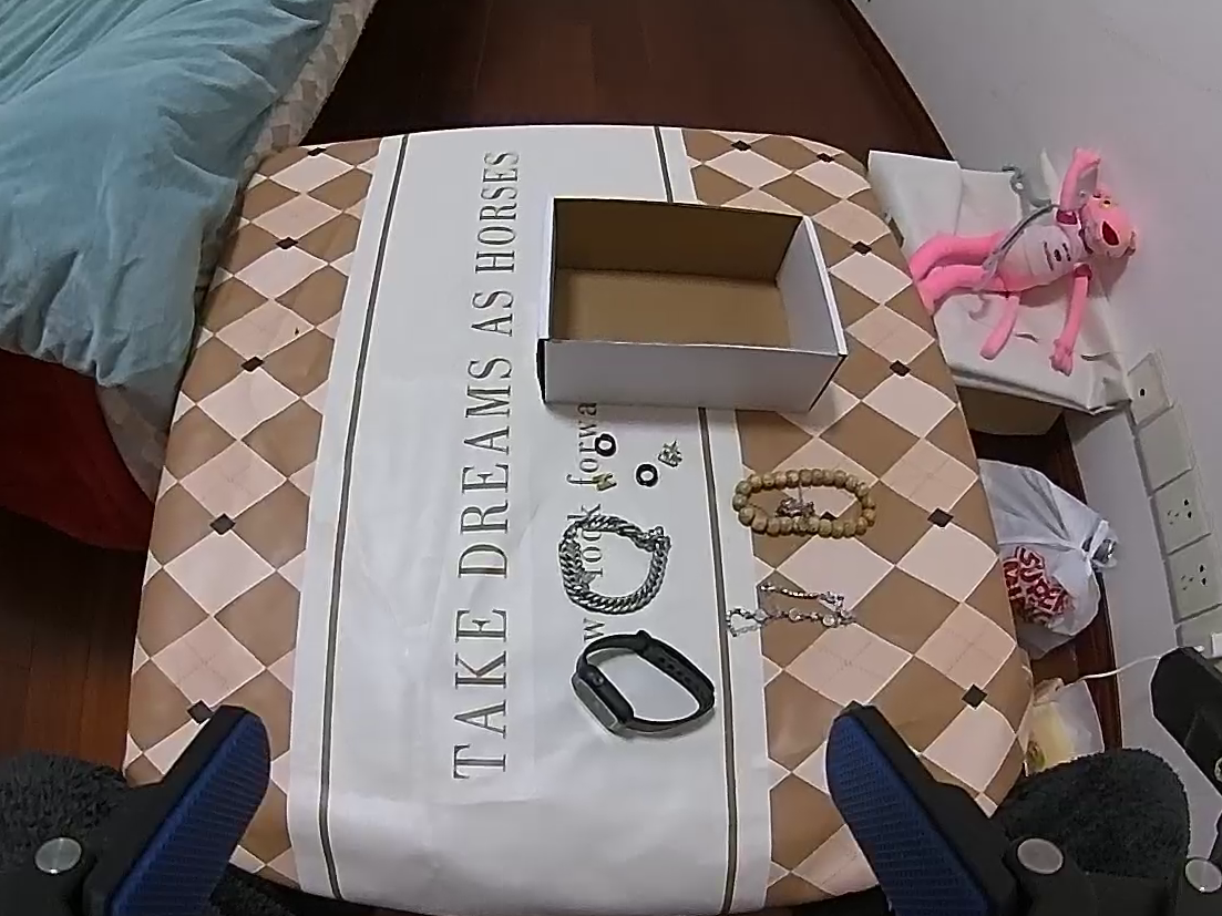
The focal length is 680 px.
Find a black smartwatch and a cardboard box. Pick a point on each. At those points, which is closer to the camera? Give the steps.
Black smartwatch: at (608, 707), depth ≈ 33.3 cm
Cardboard box: at (695, 307), depth ≈ 45.6 cm
Depths: 33.3 < 45.6
Answer: black smartwatch
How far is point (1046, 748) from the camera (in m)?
0.656
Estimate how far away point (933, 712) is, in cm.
34.4
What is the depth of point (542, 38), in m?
1.307
